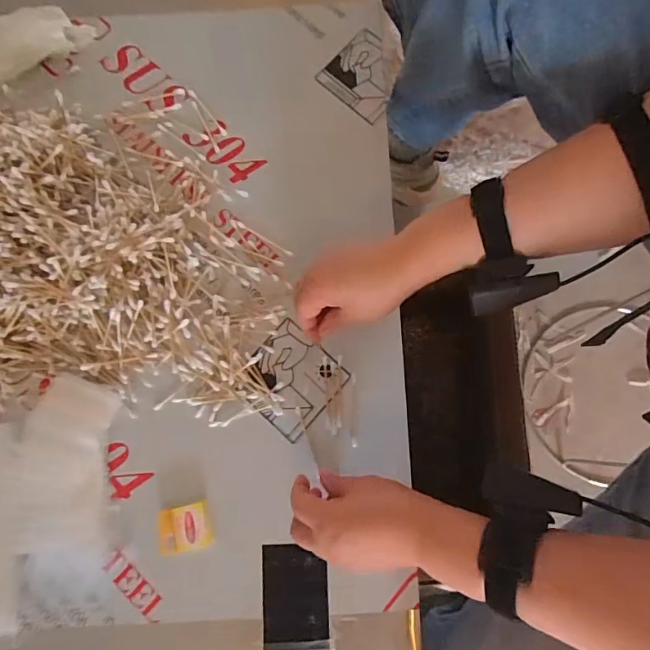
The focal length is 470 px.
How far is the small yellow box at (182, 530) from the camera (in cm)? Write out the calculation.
Endpoints: (158, 533), (211, 523)
Real size: about 5.0 cm
Size in pixels = sqrt((211 - 158)^2 + (533 - 523)^2) = 54 px
Distance from the camera = focal length * real size / size in pixels = 470 * 5.0 / 54 = 43.5 cm
